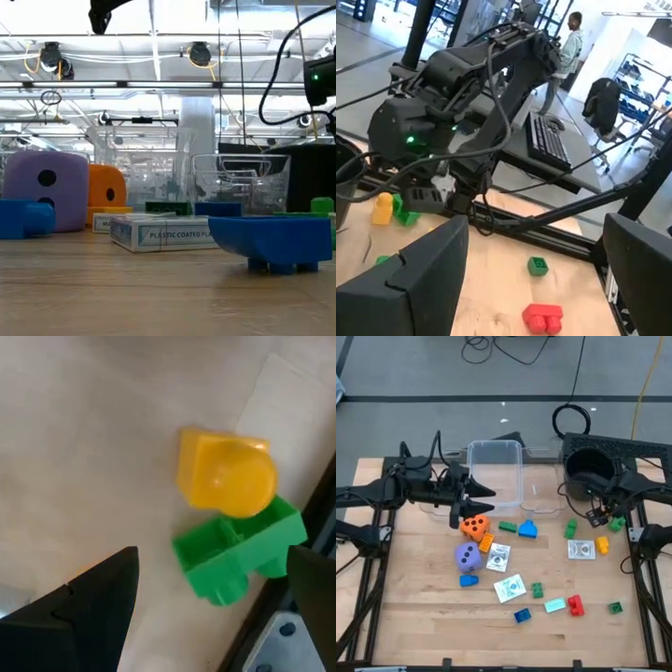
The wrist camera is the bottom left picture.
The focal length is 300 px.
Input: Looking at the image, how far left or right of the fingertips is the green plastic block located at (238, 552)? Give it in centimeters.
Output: Right by 1.6 cm.
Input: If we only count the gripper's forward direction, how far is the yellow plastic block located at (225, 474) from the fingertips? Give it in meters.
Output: 0.018 m.
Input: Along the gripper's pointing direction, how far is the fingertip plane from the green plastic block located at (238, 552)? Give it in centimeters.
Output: 3.2 cm.
